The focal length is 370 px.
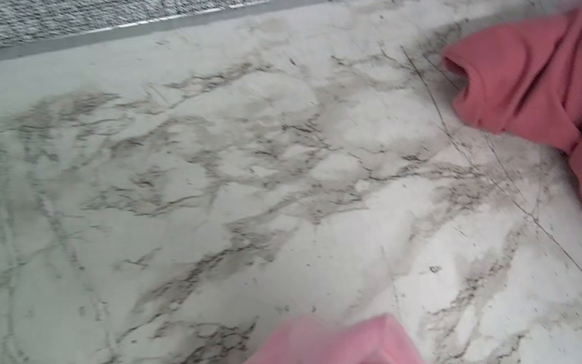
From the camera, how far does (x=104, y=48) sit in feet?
1.181

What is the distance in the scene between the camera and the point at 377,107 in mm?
342

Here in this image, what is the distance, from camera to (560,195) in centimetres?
31.1

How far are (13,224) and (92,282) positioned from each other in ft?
0.258

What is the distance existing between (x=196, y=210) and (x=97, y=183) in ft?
0.276

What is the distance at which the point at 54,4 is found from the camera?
0.363 meters

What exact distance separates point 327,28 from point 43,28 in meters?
0.284

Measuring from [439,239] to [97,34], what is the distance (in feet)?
1.189

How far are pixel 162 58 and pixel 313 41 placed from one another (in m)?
0.148

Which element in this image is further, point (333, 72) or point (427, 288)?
point (333, 72)

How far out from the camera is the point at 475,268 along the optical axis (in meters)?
0.286

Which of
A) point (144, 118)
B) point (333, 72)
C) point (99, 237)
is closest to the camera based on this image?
point (99, 237)

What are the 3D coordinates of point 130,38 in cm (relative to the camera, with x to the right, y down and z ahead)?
(-15.6, -13.1, 36.5)

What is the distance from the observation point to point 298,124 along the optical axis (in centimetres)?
33.2

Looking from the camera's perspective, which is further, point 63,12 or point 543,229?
point 63,12

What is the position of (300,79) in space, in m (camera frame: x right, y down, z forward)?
(0.010, -0.092, 0.352)

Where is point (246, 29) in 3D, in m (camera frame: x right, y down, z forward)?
(-0.044, -0.144, 0.374)

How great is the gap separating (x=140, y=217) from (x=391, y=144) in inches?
8.59

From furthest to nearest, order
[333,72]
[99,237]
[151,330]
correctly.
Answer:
1. [333,72]
2. [99,237]
3. [151,330]

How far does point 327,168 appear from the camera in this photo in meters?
0.316

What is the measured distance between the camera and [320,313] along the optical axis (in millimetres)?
270

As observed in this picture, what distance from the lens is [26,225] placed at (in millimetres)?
290

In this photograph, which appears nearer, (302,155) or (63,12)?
(302,155)
